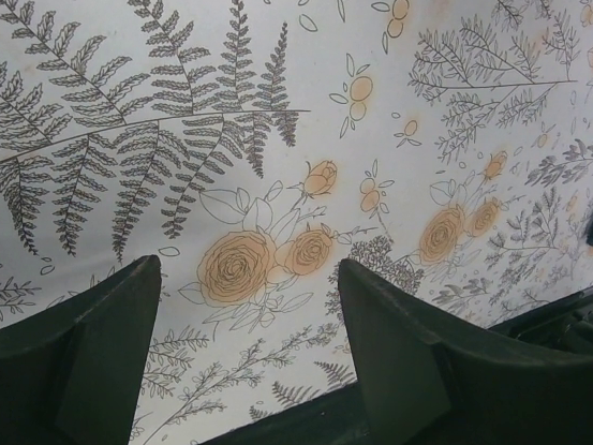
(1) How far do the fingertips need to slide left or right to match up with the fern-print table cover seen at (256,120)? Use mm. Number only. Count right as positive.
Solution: +3
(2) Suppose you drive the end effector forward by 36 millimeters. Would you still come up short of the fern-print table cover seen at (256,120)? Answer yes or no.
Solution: yes
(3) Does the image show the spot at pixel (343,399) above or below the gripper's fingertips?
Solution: below
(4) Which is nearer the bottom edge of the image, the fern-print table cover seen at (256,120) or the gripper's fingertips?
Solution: the gripper's fingertips
